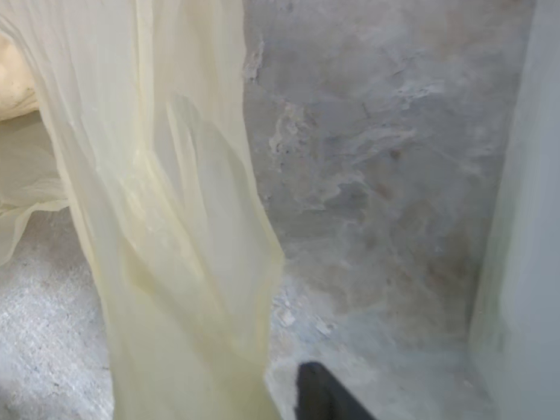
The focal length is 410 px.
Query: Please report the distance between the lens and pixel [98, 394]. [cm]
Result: Roughly 20.5 cm.
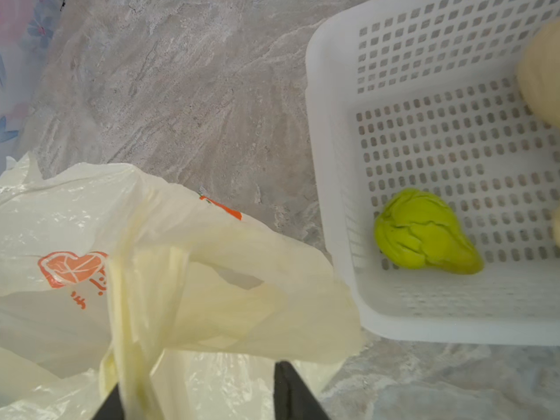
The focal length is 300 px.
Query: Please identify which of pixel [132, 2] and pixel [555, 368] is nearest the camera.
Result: Pixel [555, 368].
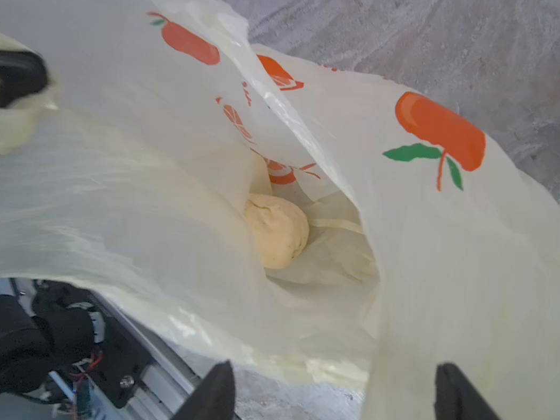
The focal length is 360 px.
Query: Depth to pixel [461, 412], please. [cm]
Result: Roughly 8.2 cm.
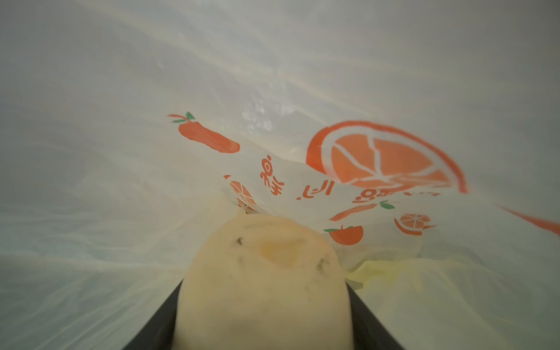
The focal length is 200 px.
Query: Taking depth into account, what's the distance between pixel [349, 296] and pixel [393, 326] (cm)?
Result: Roughly 23.2 cm.
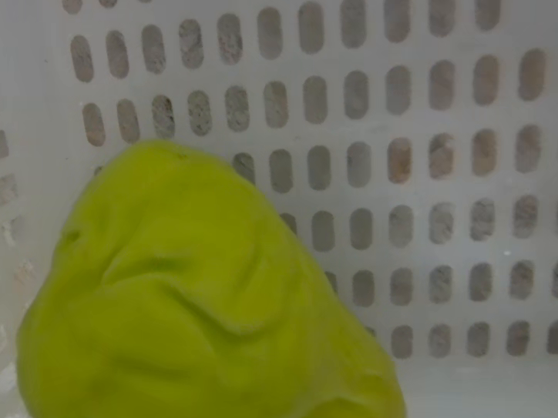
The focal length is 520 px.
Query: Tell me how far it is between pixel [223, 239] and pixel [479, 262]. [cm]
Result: Roughly 7.8 cm.
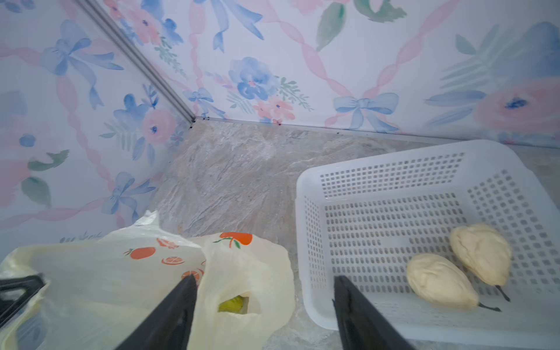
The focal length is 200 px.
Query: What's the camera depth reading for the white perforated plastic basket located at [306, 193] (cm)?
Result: Roughly 42.5 cm.
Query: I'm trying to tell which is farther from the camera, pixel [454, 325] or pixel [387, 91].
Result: Pixel [387, 91].
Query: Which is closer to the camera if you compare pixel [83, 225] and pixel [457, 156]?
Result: Pixel [457, 156].
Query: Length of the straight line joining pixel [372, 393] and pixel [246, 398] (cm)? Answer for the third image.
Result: Roughly 35.6 cm.
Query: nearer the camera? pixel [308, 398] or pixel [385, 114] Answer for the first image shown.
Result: Pixel [308, 398].
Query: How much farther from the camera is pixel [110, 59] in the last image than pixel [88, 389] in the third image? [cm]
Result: 9.7 cm.
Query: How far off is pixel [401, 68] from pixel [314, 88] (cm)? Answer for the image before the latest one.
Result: Roughly 2.0 cm.
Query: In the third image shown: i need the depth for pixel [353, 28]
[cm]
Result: Roughly 38.2 cm.
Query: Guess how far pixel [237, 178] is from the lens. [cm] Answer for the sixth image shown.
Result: Roughly 62.1 cm.
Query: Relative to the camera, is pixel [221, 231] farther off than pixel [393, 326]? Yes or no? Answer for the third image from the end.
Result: No.
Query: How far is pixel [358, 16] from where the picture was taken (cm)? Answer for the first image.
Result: Roughly 22.4 cm.
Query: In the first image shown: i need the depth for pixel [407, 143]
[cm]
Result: Roughly 22.3 cm.
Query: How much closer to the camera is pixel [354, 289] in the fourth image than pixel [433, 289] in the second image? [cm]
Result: 5.1 cm.
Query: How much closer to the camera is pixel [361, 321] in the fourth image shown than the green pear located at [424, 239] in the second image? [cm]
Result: 21.3 cm.
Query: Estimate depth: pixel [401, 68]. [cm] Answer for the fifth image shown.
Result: Roughly 12.3 cm.
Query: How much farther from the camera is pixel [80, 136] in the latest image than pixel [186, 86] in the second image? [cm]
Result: 13.3 cm.
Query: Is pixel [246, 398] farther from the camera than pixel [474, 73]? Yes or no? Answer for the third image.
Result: Yes.
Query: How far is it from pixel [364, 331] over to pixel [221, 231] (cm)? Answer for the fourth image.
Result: Roughly 6.5 cm.
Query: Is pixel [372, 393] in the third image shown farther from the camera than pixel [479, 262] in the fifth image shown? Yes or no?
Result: No.
